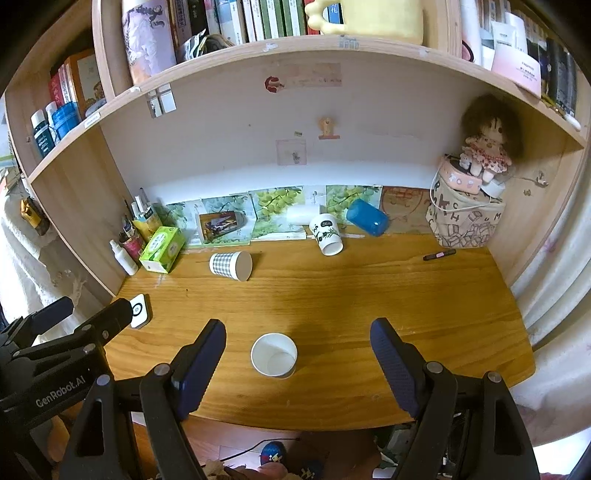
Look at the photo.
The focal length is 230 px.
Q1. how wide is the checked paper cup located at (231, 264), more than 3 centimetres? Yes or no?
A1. Yes.

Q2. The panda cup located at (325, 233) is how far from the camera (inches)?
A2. 20.8 inches.

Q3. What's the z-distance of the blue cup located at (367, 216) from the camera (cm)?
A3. 57.1 centimetres.

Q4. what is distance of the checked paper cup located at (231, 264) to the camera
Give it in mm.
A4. 484 millimetres.

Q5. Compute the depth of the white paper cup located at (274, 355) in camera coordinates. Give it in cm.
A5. 34.7 centimetres.

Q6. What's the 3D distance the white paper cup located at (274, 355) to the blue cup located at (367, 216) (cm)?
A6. 41.2 centimetres.

